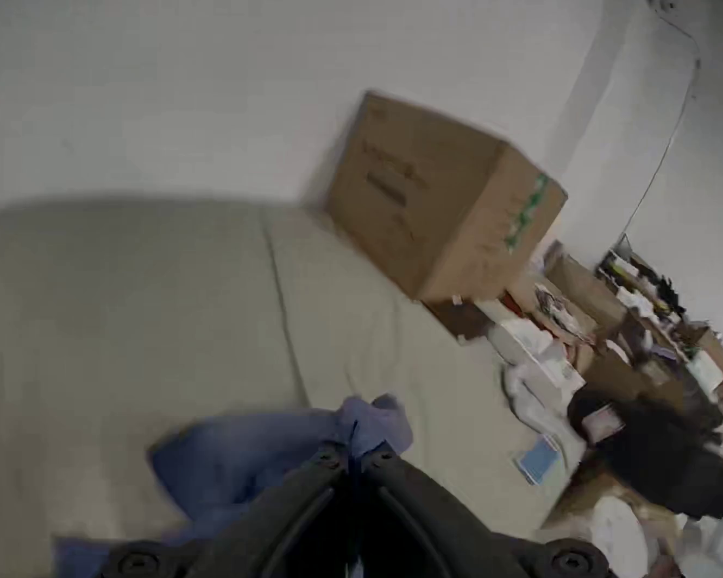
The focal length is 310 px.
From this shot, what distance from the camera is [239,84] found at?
2.428 feet

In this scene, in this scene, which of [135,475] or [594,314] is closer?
[135,475]

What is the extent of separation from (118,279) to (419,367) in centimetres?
61.3

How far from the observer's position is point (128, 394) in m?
0.31

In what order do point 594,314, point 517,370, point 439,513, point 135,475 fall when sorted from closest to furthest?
point 439,513 → point 135,475 → point 517,370 → point 594,314

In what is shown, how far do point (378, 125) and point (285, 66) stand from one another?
352 mm

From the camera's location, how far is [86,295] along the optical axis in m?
0.39

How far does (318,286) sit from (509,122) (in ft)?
4.57

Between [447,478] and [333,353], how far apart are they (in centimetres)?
28.9

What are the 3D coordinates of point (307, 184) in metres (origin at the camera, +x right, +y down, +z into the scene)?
(-0.199, -0.392, 1.099)

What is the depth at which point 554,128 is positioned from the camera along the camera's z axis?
60.26 inches

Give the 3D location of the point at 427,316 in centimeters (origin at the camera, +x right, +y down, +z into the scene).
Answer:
(17.1, 7.1, 79.0)

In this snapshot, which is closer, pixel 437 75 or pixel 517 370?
pixel 517 370

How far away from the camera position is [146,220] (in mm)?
646

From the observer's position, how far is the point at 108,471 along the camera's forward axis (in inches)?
8.79

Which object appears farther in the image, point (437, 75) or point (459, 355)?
point (437, 75)

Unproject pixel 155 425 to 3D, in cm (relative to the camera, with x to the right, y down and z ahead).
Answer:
(-25.3, 16.4, 29.8)

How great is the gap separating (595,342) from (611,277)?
115.1cm

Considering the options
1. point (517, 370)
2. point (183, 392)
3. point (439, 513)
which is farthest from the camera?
point (517, 370)

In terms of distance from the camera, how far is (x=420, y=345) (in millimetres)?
673

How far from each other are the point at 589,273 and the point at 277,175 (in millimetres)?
1723

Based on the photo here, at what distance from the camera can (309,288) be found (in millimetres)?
678

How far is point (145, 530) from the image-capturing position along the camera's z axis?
0.643 feet
